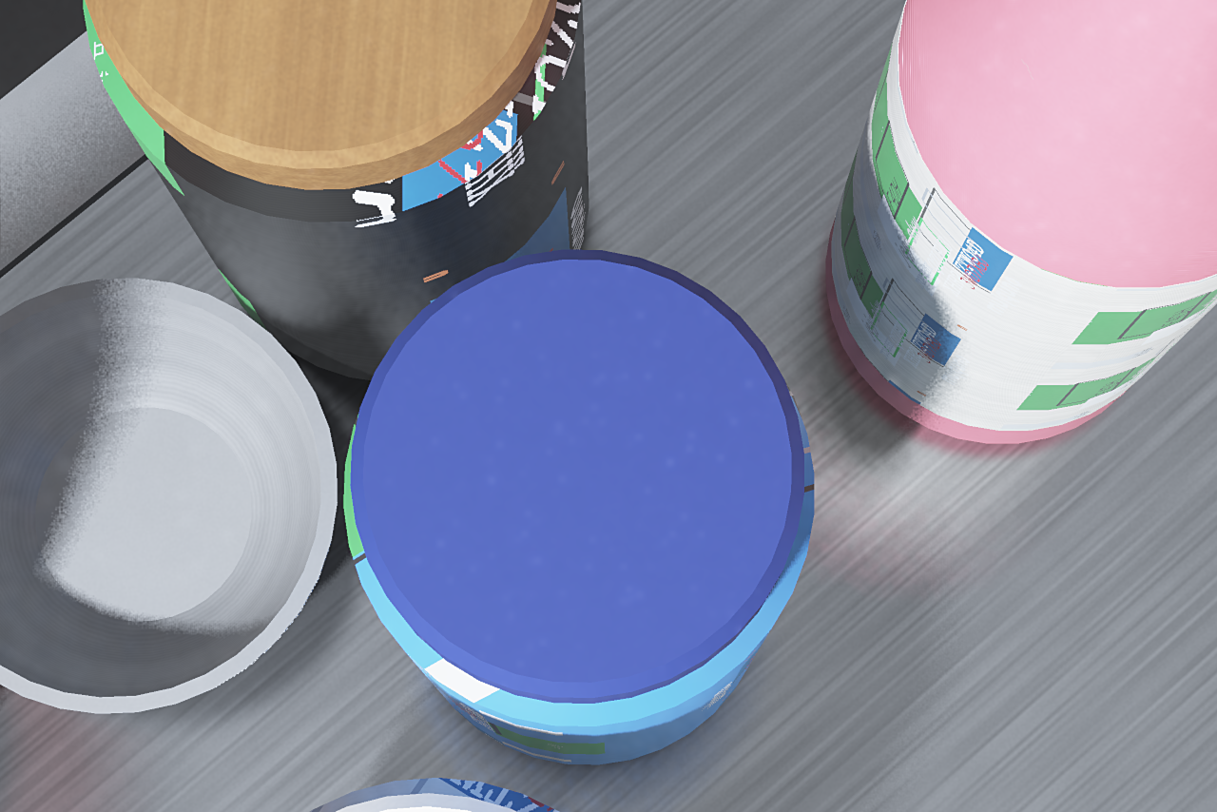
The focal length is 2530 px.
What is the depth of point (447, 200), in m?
0.383
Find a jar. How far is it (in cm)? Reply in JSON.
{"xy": [579, 501], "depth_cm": 35.7}
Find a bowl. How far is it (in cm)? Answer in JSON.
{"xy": [151, 494], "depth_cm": 49.5}
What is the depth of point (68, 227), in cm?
51.0
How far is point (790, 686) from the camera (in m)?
0.492
